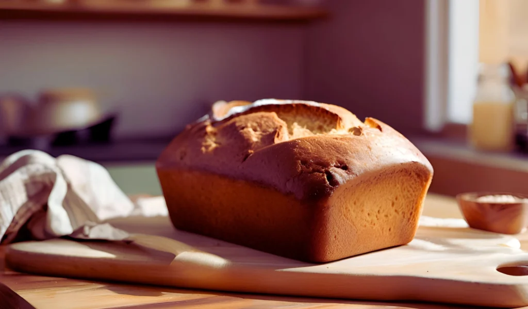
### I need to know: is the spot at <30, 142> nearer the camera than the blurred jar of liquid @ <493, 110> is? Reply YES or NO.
NO.

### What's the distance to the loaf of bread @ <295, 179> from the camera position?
82.2 centimetres.

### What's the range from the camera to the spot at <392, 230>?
86.4 centimetres.

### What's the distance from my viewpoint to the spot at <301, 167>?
82.2 centimetres.

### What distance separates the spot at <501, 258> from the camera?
81.2 centimetres.

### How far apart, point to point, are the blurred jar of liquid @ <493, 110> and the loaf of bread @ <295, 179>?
77.6 centimetres.

